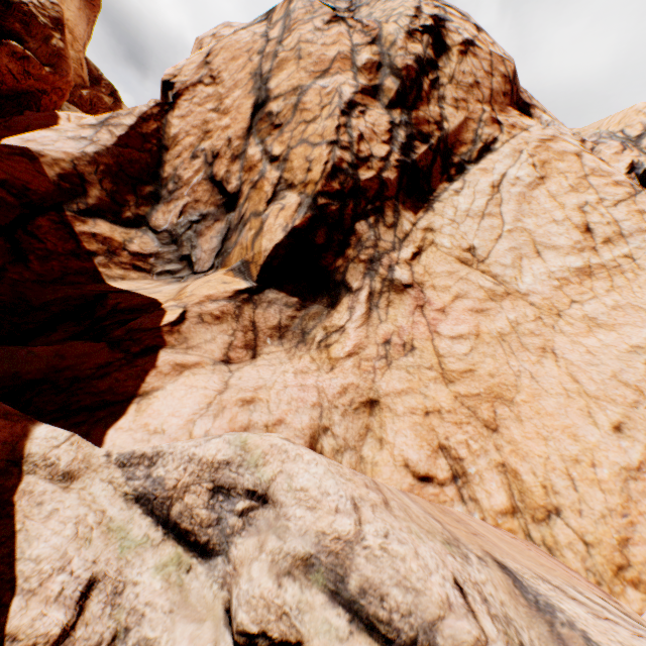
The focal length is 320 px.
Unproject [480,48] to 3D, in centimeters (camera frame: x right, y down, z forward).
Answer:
(726, -1259, 1484)

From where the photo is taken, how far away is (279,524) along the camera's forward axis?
429 cm

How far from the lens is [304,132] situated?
12.4 meters

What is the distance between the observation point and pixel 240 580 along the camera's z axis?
12.8 ft

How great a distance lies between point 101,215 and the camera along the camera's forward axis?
43.5ft

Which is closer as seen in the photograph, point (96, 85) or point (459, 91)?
point (459, 91)

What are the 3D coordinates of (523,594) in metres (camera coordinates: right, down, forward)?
(2.36, 3.20, 3.81)

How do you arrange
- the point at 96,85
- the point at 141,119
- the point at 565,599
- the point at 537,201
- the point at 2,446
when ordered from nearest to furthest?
the point at 565,599
the point at 2,446
the point at 537,201
the point at 141,119
the point at 96,85

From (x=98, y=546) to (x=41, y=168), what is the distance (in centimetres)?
1345

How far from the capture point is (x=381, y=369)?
30.6ft

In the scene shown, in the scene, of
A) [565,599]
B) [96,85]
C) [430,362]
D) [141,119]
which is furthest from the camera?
[96,85]

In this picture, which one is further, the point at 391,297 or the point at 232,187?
the point at 232,187

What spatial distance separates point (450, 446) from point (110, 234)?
47.7ft

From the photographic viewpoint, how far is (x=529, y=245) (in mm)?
12188

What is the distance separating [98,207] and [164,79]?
8940 millimetres

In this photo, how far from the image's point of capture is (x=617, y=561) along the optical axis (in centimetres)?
673

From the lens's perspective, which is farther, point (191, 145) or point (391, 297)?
point (191, 145)

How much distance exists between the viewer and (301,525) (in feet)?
13.3

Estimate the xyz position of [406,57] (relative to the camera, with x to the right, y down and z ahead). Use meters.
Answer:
(3.40, -10.87, 13.20)

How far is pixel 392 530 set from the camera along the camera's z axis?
153 inches

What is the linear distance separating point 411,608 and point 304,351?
7934mm

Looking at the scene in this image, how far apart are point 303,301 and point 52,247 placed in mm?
8940

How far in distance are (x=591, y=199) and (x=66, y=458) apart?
59.0ft
